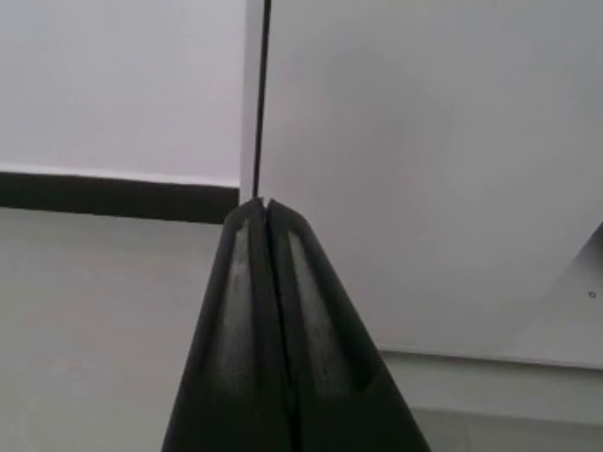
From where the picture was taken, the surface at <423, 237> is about 403 millimeters away.
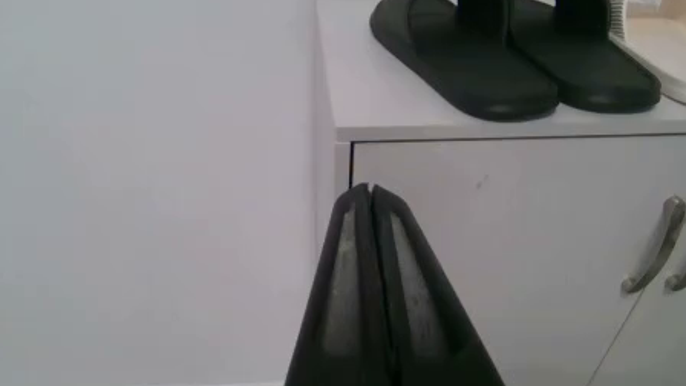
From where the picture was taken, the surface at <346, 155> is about 276 millimeters away.
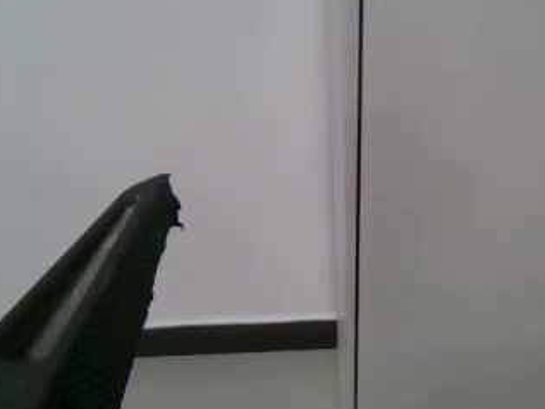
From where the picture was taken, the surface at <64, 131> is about 662 millimeters away.
